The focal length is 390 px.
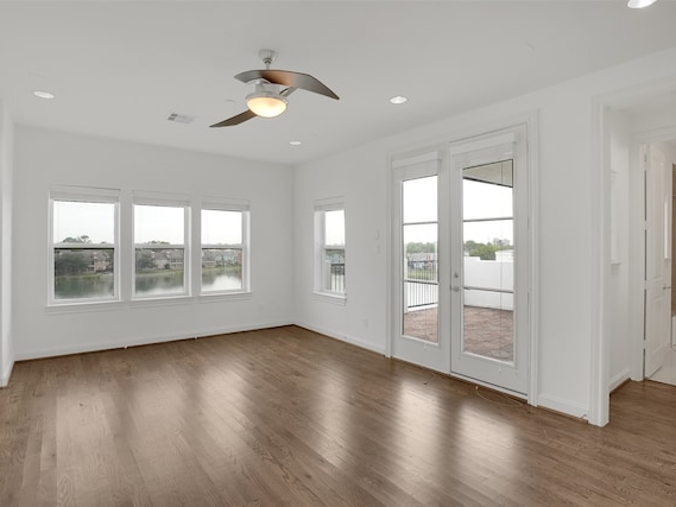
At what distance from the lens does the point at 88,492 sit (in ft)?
7.40

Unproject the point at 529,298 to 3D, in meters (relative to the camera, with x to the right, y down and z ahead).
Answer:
(1.78, 0.42, 3.69)

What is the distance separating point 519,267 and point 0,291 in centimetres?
515

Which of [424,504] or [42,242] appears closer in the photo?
[424,504]

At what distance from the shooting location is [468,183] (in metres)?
4.21

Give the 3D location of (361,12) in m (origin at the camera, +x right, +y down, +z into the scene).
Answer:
(0.15, -1.49, 2.42)

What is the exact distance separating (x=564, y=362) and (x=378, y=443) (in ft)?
6.05

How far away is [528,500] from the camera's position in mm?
2222

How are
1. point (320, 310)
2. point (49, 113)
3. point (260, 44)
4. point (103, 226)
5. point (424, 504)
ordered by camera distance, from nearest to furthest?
point (424, 504) < point (260, 44) < point (49, 113) < point (103, 226) < point (320, 310)

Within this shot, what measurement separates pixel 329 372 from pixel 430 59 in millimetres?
3318

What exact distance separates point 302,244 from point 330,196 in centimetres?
116

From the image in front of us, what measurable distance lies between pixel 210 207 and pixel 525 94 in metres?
4.68

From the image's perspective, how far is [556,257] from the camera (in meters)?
3.50

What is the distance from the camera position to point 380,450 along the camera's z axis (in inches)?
108

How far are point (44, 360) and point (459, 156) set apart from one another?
5.60m

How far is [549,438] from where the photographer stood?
117 inches

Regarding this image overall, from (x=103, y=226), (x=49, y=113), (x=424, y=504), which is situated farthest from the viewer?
(x=103, y=226)

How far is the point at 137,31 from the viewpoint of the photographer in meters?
2.61

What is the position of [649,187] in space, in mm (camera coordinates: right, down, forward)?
(3343, -715, 4286)

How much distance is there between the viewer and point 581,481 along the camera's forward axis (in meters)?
2.42

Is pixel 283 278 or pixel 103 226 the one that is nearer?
pixel 103 226

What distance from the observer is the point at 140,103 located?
3.97 metres

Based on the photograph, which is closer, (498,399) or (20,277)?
(498,399)
